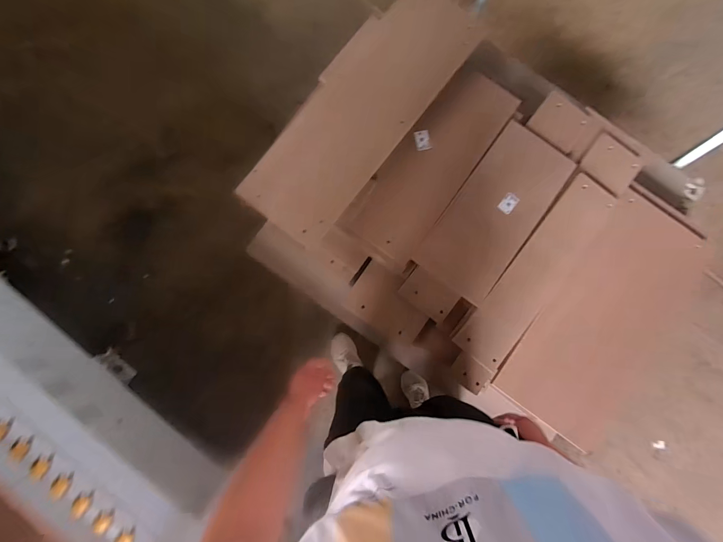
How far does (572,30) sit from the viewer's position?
1.785m

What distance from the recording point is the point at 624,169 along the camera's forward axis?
3.338 ft

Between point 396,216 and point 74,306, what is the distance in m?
1.470

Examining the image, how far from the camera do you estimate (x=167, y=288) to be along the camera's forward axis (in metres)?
1.543

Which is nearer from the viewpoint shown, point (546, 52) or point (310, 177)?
point (310, 177)

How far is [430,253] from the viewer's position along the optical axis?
46.64 inches

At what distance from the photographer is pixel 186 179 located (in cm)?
162.7

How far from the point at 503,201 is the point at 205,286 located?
132.8 cm

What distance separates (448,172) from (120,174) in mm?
1533

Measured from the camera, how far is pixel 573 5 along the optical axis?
5.918 ft

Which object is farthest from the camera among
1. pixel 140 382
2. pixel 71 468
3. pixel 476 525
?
pixel 140 382

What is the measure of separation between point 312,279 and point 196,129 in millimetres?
1079

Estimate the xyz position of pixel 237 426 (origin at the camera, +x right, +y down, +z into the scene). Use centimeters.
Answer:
(-51.9, 65.3, 137.9)

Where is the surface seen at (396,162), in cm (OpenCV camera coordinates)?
(12.4, -38.8, 117.6)

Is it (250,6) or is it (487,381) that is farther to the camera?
(250,6)

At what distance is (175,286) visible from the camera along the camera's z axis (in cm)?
155.0

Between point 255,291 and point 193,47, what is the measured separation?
1197 mm

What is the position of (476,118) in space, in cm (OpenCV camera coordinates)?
(36.1, -47.9, 103.0)

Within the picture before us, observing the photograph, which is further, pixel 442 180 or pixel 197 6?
pixel 197 6

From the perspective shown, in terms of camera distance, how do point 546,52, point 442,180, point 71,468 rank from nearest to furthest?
point 71,468, point 442,180, point 546,52

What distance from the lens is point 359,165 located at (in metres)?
0.933

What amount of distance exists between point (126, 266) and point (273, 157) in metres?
1.109

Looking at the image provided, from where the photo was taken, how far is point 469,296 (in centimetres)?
111.3
